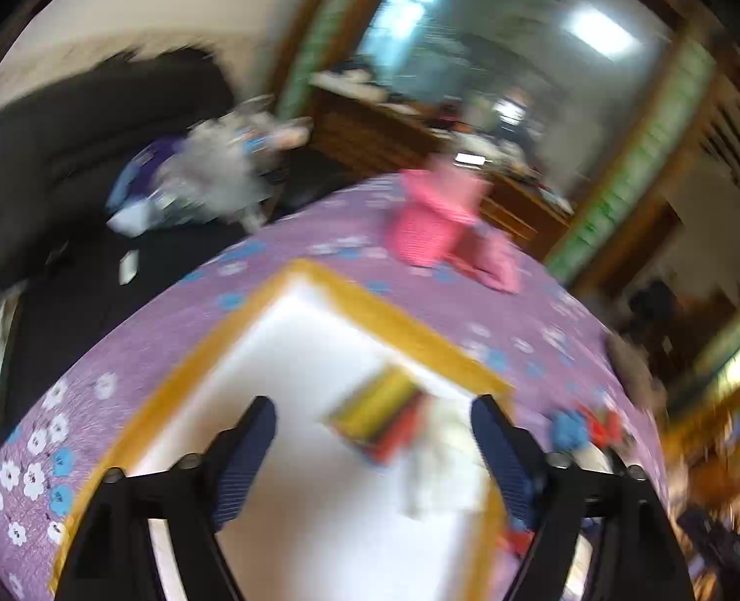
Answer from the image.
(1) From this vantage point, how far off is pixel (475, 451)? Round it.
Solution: Pixel (475, 451) lies at roughly 0.20 metres from the camera.
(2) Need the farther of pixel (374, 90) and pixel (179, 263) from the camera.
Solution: Of pixel (374, 90) and pixel (179, 263), the more distant from the viewpoint is pixel (374, 90).
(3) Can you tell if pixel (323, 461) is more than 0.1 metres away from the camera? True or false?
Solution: true
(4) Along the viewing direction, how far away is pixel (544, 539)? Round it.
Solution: Along the camera's viewing axis, pixel (544, 539) is 0.04 metres out.
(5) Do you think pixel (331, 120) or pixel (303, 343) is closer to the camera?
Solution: Out of pixel (331, 120) and pixel (303, 343), closest to the camera is pixel (303, 343).
